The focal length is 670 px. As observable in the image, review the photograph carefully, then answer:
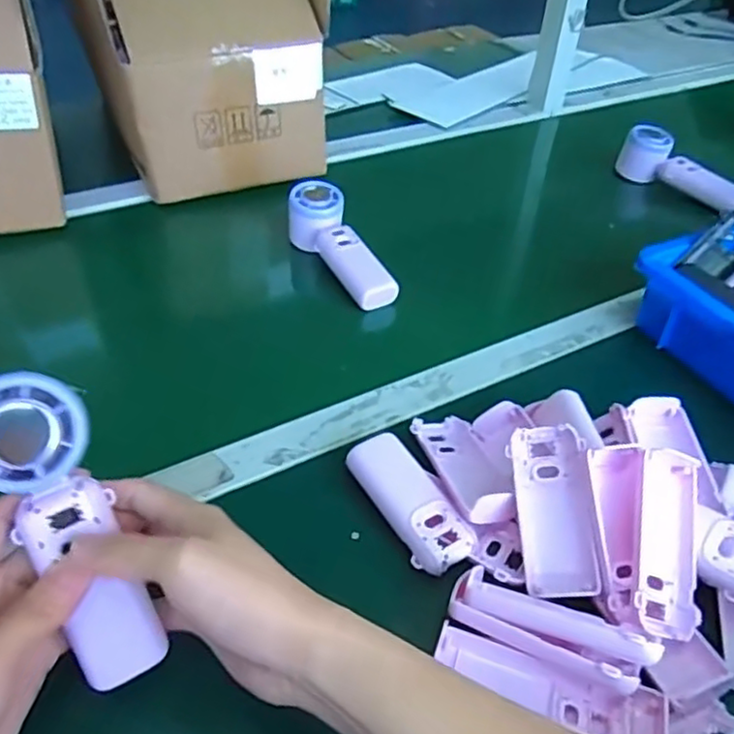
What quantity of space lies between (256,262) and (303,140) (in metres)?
0.170

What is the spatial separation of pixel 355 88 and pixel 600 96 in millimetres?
411

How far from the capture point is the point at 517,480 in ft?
1.442

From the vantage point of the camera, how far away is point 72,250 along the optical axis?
0.760m

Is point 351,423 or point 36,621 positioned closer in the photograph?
point 36,621

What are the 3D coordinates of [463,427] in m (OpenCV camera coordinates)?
(0.074, 0.047, 0.514)

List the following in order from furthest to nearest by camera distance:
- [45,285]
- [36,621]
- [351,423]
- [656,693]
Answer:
[45,285] → [351,423] → [656,693] → [36,621]

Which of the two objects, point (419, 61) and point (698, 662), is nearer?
point (698, 662)

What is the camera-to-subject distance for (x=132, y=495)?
35.5 centimetres

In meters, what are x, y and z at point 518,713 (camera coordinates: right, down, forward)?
(0.058, 0.132, 0.255)

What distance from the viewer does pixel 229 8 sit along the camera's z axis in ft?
2.241

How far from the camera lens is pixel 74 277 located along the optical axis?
77.7 centimetres

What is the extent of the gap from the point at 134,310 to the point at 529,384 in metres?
0.503

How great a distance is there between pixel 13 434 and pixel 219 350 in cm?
51.0

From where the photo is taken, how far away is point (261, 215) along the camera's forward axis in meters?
0.839

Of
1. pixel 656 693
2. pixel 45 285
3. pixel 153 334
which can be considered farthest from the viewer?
pixel 153 334

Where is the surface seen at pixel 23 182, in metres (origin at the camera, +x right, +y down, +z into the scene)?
(-0.341, -0.183, 0.663)

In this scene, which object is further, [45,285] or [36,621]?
[45,285]

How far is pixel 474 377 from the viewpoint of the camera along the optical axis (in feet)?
1.870

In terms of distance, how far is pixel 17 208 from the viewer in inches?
26.61

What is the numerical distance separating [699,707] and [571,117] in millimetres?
928

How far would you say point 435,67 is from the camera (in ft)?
3.793

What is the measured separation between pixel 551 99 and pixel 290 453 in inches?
30.55
